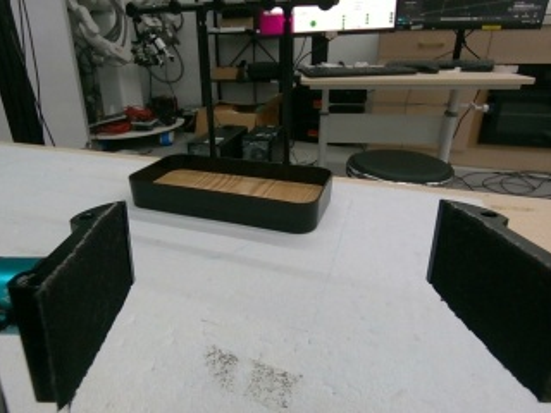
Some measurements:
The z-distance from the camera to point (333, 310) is 0.8 feet.
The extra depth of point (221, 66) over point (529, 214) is 9.2 feet.
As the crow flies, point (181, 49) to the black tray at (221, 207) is 10.2 feet.
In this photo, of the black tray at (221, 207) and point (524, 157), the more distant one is point (524, 157).
